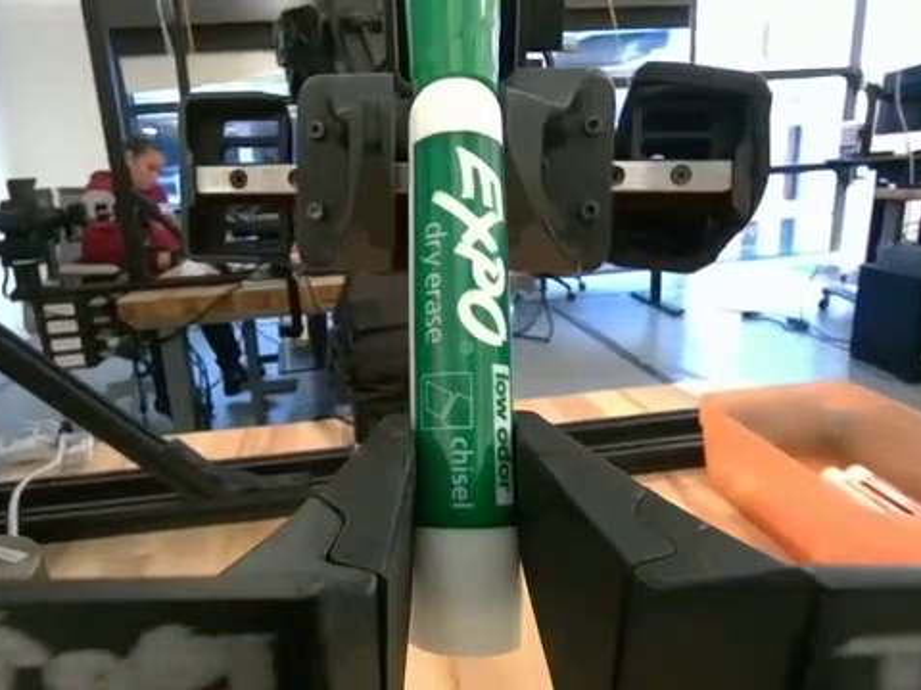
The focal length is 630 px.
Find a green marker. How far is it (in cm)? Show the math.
Position in the image: (465, 575)
Opposite edges: (412, 328), (510, 327)
Apparent size = √((510 − 412)² + (328 − 327)²) = 98 px
True size ≈ 1.6 cm
Depth = focal length × true size / apparent size = 630 × 1.6 / 98 = 10.3 cm
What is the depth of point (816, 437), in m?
0.489
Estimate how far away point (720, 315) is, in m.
4.022
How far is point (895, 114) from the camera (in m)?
3.310
